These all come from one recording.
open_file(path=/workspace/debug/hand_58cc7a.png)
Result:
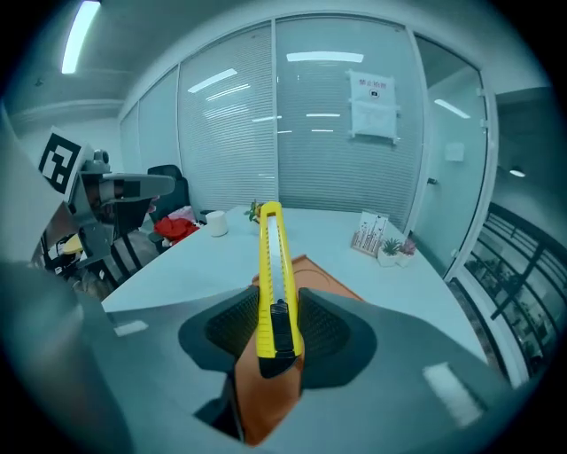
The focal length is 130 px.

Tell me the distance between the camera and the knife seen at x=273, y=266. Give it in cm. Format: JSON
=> {"estimate_cm": 11.2}
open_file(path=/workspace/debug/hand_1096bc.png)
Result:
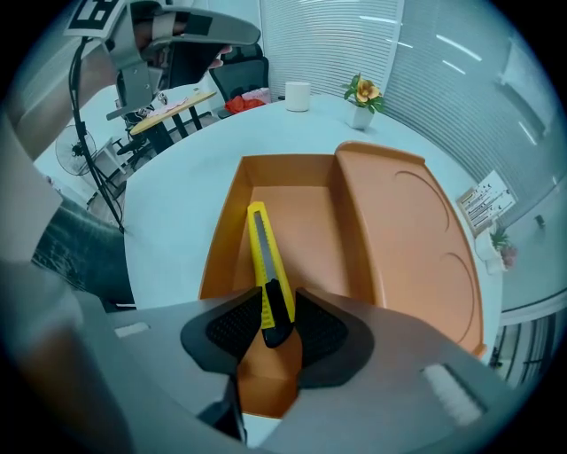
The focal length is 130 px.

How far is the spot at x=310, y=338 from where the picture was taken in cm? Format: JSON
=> {"estimate_cm": 7.7}
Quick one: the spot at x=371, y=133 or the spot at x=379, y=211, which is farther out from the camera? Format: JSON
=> {"estimate": "spot at x=371, y=133"}
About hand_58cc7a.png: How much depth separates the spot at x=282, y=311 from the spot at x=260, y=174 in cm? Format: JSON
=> {"estimate_cm": 92.2}
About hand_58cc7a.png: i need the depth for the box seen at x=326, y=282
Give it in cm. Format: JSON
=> {"estimate_cm": 24.0}
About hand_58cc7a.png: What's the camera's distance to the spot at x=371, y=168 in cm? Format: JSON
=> {"estimate_cm": 77.6}
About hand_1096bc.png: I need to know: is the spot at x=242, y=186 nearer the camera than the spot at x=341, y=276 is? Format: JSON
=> {"estimate": false}
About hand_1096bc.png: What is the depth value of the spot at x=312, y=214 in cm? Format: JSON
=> {"estimate_cm": 16.5}
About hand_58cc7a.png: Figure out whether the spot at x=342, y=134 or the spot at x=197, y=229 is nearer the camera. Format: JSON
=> {"estimate": "spot at x=342, y=134"}
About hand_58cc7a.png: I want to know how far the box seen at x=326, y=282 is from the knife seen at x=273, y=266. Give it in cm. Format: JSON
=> {"estimate_cm": 17.6}
